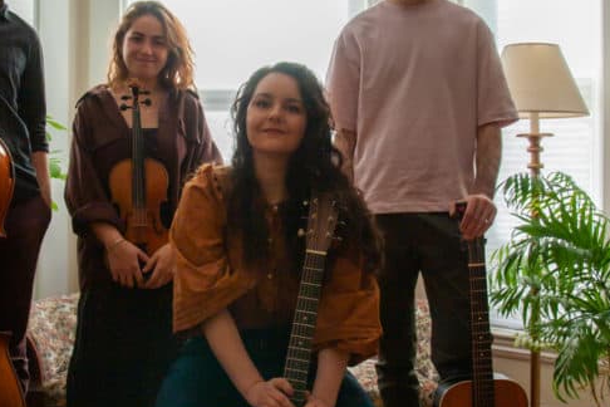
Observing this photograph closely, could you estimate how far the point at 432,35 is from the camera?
240cm

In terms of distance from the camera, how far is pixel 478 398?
2144 millimetres

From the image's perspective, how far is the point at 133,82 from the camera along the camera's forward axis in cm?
234

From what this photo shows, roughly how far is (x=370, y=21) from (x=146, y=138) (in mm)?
688

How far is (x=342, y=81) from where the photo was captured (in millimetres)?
2490

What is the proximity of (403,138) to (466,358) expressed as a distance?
22.7 inches

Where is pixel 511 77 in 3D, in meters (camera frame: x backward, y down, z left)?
(-2.94, -0.40, -0.66)

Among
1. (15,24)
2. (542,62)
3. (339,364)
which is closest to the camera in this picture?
(339,364)

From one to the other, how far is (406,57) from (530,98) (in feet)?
2.20

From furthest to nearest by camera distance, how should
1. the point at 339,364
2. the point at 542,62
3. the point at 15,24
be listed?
the point at 542,62, the point at 15,24, the point at 339,364

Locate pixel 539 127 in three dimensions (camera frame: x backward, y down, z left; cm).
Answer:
(-320, -26, -81)

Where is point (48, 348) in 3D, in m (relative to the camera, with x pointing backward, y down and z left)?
(-3.05, 0.49, 0.87)

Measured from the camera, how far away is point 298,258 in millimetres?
1976

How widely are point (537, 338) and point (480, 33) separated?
933 mm

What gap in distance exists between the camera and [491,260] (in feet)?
11.4

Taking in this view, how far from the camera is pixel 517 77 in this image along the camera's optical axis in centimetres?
293

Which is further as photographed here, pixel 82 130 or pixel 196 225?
pixel 82 130

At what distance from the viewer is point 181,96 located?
2397 millimetres

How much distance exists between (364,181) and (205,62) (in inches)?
62.7

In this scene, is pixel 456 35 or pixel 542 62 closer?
pixel 456 35

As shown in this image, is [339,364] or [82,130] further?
[82,130]

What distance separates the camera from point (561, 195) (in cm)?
311

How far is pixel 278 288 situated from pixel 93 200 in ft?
1.91
